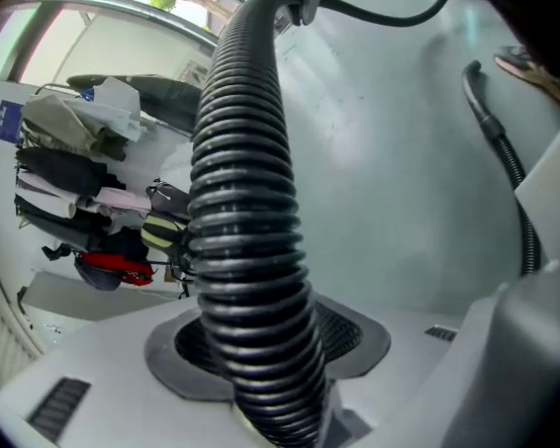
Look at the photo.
quick q: the point at [397, 279] farther from cam than the point at [303, 209]?
No.
quick q: the point at [351, 213] farther from cam than the point at [308, 126]?
No.
quick q: the point at [173, 108] farther from cam than the point at [396, 163]?
Yes.
